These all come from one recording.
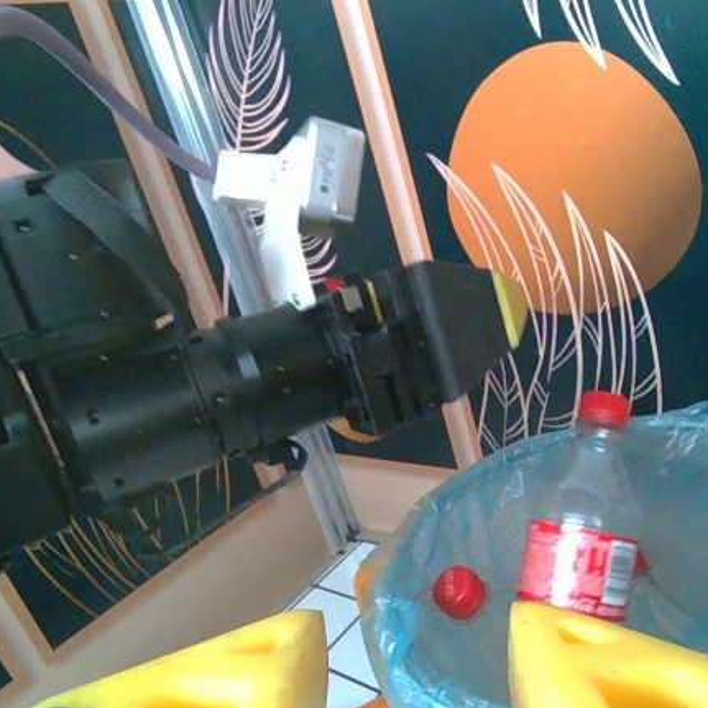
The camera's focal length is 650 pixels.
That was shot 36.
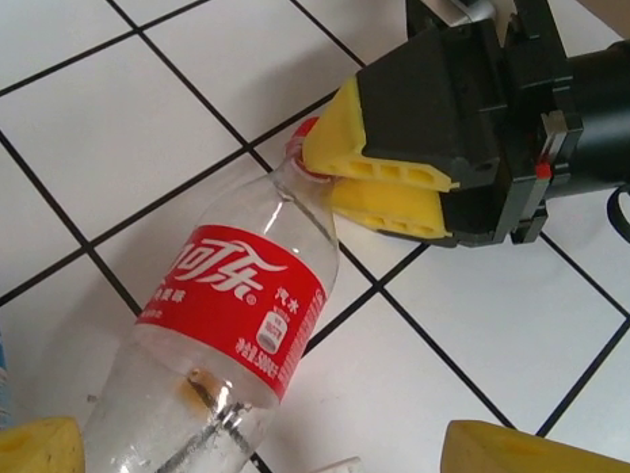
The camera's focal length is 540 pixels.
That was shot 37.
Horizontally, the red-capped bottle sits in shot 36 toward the right.
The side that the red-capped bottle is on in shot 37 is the left.
